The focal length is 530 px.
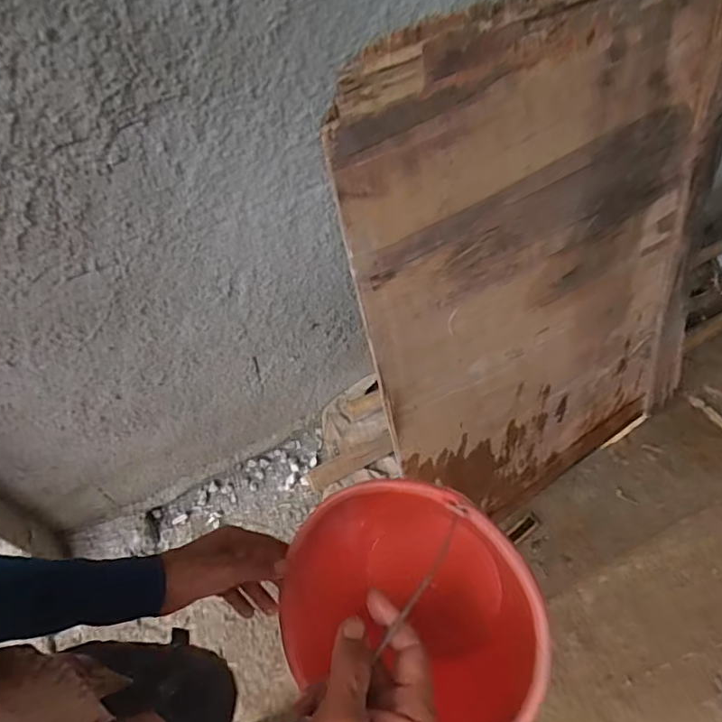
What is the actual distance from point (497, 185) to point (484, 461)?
2.133ft

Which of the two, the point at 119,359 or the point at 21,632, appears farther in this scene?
the point at 119,359

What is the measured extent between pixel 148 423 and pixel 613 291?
111.5cm

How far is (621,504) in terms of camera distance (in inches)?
57.88

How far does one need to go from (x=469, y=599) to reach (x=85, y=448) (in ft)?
2.847

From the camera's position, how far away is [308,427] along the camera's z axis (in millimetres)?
1538

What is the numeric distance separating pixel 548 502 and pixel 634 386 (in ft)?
1.330

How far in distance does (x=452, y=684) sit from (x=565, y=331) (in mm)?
858

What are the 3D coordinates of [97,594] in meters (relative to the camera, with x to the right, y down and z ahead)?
(-0.237, 0.209, 0.462)

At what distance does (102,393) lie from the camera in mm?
1000

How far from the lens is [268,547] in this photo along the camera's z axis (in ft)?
1.774

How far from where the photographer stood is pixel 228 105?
0.697 meters

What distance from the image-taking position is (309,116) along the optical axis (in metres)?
0.781

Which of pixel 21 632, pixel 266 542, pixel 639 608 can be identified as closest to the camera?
pixel 21 632

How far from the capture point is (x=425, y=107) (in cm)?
80.0

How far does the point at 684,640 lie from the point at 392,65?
4.627ft

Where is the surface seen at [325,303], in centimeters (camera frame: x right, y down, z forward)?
(-8.2, -12.6, 116.0)

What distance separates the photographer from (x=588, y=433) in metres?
1.495

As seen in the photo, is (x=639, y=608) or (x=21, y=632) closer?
(x=21, y=632)

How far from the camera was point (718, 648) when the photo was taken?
130.9 centimetres

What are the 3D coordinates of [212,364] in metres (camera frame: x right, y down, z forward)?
(-0.317, 0.007, 1.102)

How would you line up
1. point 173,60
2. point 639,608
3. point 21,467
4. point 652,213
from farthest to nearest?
point 639,608 > point 652,213 > point 21,467 > point 173,60

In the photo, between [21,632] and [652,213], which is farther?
[652,213]
